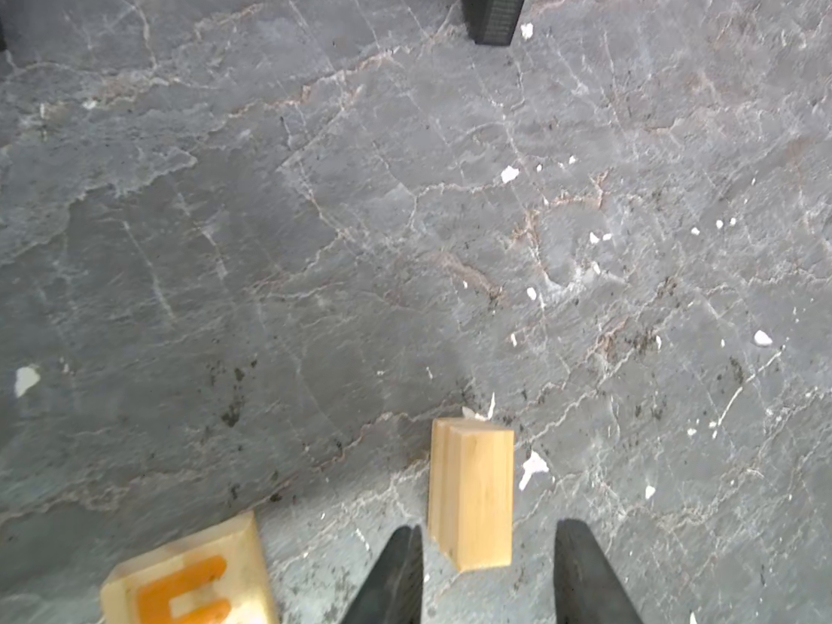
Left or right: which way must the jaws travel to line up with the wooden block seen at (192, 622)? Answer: Left.
